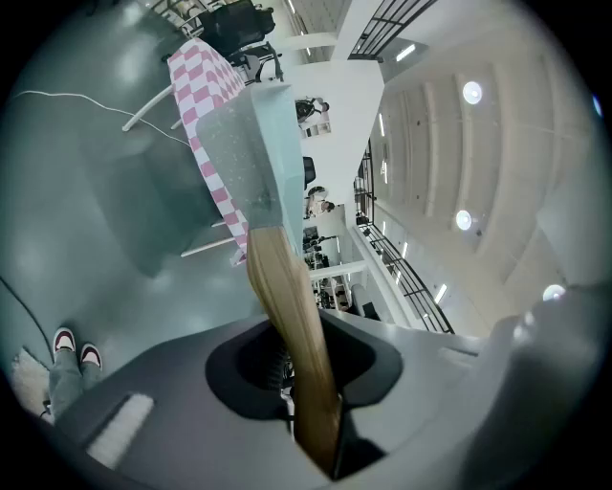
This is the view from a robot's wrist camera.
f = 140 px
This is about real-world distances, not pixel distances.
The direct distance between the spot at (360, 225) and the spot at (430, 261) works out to 3.50 m.
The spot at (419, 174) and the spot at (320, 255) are 6.54 m apart.
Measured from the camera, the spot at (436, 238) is 4.68 m away.
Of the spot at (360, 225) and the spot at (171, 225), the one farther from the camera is the spot at (360, 225).
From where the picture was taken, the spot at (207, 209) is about 1.36 m away.
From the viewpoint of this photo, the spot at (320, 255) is 8.21 m away.
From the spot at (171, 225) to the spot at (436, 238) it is 7.56 m.
